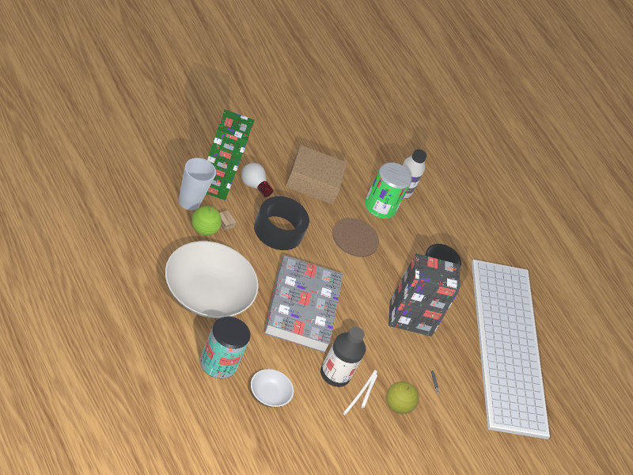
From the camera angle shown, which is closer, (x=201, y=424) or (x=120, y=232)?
(x=201, y=424)

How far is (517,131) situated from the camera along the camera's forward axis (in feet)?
11.570

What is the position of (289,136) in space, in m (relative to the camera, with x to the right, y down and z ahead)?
(-0.061, -0.227, 3.285)

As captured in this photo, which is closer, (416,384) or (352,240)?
(416,384)

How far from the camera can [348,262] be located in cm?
309.5

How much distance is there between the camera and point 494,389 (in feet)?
9.738

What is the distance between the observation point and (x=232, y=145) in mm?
2984

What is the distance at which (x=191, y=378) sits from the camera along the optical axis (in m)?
2.789

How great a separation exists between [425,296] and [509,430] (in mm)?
315

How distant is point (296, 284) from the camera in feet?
9.756

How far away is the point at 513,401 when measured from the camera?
9.718 feet

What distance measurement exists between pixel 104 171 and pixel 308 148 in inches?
17.90

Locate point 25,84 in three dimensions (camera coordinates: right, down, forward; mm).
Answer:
(-628, -331, 3151)

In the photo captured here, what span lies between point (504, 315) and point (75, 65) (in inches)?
42.89

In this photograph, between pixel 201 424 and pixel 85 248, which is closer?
pixel 201 424

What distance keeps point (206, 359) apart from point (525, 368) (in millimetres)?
691

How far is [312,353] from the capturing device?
291.2 cm

